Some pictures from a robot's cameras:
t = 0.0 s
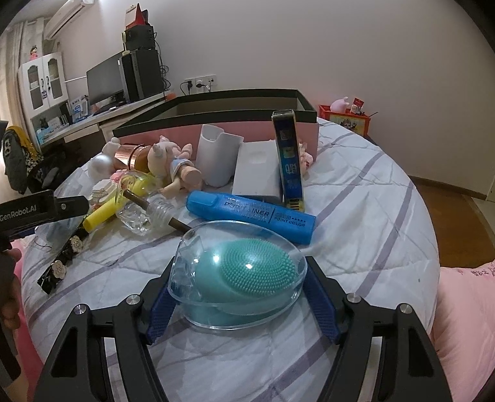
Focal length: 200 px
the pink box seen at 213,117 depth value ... 21.0 centimeters
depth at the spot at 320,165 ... 21.4 centimeters
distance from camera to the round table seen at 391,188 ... 17.3 centimeters
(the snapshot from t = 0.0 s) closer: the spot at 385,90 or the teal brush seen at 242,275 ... the teal brush seen at 242,275
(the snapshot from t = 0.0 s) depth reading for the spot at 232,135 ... 17.4 centimeters
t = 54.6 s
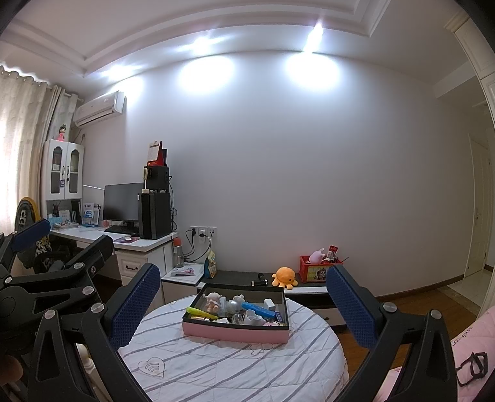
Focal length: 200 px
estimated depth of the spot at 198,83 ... 169.8 centimeters
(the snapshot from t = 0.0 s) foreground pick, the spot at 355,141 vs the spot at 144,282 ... the spot at 144,282
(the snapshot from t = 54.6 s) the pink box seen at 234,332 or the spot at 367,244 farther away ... the spot at 367,244
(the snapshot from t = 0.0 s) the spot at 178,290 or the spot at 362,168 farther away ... the spot at 362,168
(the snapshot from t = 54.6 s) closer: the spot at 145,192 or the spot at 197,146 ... the spot at 145,192
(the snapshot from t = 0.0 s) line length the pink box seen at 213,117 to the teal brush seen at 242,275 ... 18.3 centimeters
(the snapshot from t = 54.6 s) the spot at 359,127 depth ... 156.7 centimeters
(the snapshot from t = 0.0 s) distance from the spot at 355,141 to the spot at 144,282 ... 32.3 centimeters
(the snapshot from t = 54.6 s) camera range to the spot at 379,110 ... 153.6 centimeters
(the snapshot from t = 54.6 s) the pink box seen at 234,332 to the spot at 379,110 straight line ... 216.2 centimeters
